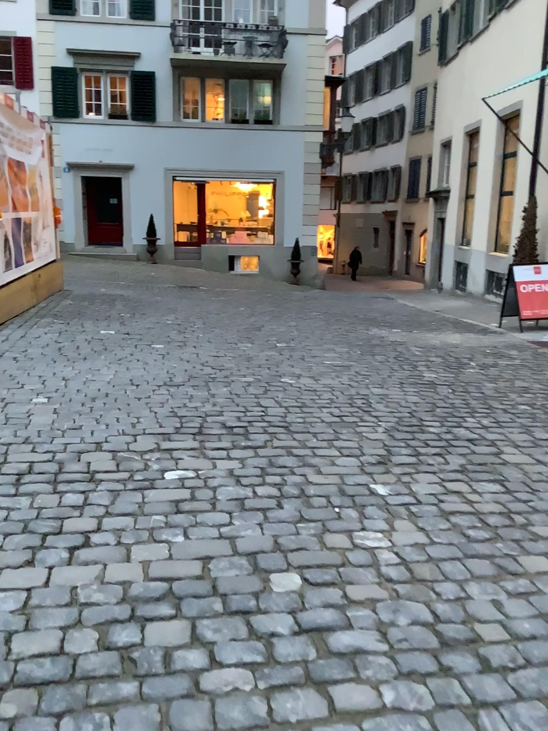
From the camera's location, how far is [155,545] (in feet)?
8.86

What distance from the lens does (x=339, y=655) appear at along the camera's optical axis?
207 cm

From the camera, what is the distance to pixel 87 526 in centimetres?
282

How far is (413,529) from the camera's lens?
9.65 ft

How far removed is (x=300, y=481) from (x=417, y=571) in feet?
3.18

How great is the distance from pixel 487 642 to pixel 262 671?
730mm

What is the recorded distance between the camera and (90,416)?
166 inches

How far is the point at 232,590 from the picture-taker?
94.5 inches

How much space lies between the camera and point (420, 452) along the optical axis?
396cm

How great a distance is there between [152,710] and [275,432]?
2415mm

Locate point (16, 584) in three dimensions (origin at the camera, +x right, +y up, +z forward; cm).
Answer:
(-88, -75, 238)

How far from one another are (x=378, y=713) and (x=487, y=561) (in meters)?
1.03

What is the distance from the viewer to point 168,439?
3931 millimetres

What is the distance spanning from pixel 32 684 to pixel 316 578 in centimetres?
102

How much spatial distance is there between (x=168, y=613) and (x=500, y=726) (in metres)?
1.05

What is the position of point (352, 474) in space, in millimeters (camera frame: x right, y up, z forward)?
(408, -570, 3560)

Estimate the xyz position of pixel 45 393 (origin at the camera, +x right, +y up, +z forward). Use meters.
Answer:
(-1.55, -0.20, 4.65)

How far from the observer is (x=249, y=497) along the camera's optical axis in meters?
3.22
